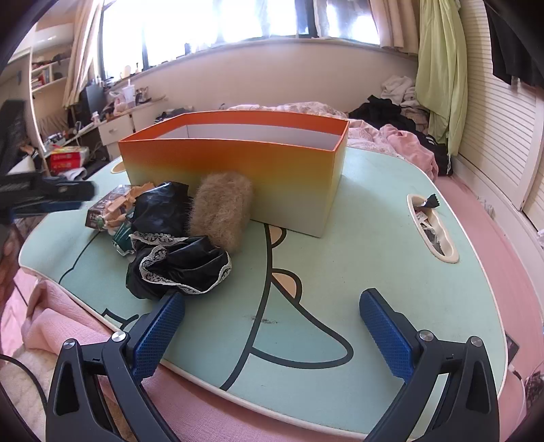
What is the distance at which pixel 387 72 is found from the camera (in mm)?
870

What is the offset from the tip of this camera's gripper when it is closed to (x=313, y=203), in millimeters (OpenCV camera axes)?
(28, -56, 14)

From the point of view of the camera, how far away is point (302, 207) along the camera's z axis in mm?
148

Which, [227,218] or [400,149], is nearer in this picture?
[227,218]

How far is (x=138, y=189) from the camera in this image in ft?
0.581

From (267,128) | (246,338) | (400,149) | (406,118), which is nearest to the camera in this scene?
(246,338)

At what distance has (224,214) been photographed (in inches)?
5.05

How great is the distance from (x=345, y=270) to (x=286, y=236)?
0.171 feet

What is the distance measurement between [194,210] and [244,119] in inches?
6.98

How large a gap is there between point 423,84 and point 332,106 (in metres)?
0.609

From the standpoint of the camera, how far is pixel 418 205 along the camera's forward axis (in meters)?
0.197

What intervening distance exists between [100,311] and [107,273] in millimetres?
37

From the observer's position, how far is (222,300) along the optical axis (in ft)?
0.395

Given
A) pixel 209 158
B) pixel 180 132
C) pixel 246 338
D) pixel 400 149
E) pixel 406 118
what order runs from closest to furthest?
pixel 246 338, pixel 209 158, pixel 180 132, pixel 400 149, pixel 406 118

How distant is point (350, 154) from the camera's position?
29.6cm

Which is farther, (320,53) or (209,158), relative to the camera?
(320,53)

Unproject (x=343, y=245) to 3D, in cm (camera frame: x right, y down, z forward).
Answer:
(5.4, 1.0, 15.3)

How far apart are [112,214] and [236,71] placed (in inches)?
54.67

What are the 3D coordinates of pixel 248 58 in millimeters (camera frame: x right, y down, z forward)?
(-148, -1105, 1003)

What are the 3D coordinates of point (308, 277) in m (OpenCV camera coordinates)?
(0.024, 0.029, 0.132)

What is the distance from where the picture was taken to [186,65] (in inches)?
41.35

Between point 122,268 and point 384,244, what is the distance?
0.212m

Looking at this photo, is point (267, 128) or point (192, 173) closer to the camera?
point (192, 173)

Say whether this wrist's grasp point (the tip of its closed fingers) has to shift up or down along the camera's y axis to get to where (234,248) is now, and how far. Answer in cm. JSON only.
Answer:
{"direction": "up", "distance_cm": 2.6}

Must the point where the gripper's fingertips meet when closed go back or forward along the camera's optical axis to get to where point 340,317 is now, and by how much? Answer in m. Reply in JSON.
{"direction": "back", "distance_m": 0.020}

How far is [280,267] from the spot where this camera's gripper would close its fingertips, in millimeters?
17

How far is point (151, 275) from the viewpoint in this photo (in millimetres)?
102
